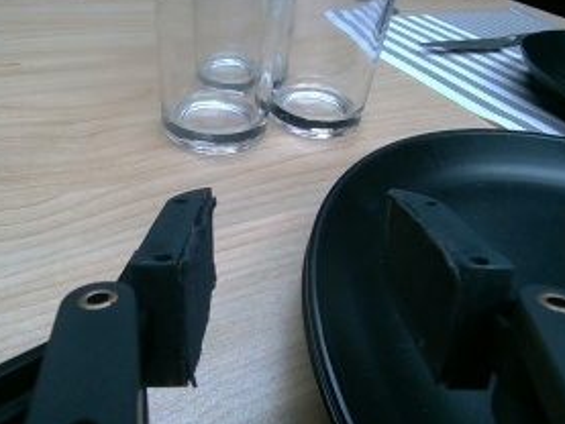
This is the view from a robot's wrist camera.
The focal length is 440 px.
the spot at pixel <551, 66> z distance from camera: 36.9 cm
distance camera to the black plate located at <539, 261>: 18.2 cm
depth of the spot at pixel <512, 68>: 39.1 cm
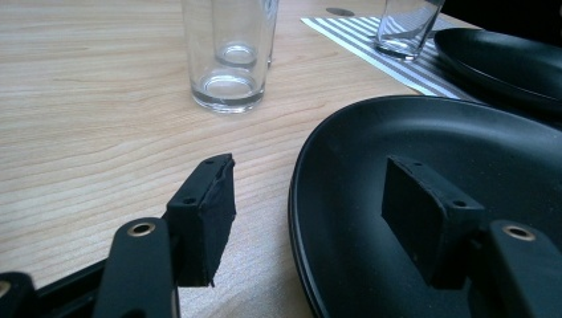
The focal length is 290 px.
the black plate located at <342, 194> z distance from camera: 14.8 cm
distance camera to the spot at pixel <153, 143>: 18.0 cm
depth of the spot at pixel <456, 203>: 6.9 cm
